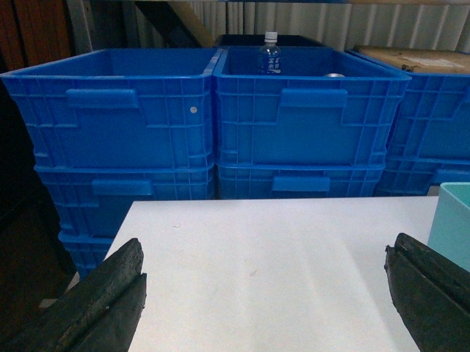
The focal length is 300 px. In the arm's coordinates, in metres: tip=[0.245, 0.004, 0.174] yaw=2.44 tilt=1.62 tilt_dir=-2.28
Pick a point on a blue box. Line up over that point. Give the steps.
Blue box: pixel (114, 108)
Where the gripper would land: below the picture
Error right in the picture ~ -0.198 m
Error up in the picture ~ 0.381 m
Picture right, in the arm's axes = (cos(yaw), sin(yaw)) = (cos(2.44), sin(2.44)) = (-0.764, 0.645)
Picture up, in the arm's axes = (-sin(yaw), cos(yaw)) = (-0.645, -0.764)
Move = error right * picture right + error up * picture up = -0.198 * (-0.764, 0.645) + 0.381 * (-0.645, -0.764) = (-0.094, -0.419) m
Target = tip + move = (0.245, 0.004) + (-0.094, -0.419) = (0.151, -0.415) m
Distance to move = sqrt((-0.094)**2 + (-0.419)**2) = 0.429 m
Lined up to begin with (within 0.02 m)? 0.429 >= 0.02, so no
